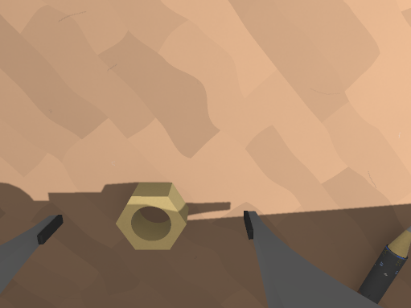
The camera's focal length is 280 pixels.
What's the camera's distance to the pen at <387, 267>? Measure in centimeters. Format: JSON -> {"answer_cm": 13.2}
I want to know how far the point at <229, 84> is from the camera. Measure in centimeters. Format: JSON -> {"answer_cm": 11.3}
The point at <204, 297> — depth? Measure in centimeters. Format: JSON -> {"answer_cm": 15.0}
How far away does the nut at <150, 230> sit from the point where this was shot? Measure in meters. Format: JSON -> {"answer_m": 0.129}
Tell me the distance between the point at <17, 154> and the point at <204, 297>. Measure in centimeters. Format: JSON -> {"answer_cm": 11.4}
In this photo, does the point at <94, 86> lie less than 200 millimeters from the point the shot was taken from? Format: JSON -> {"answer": true}
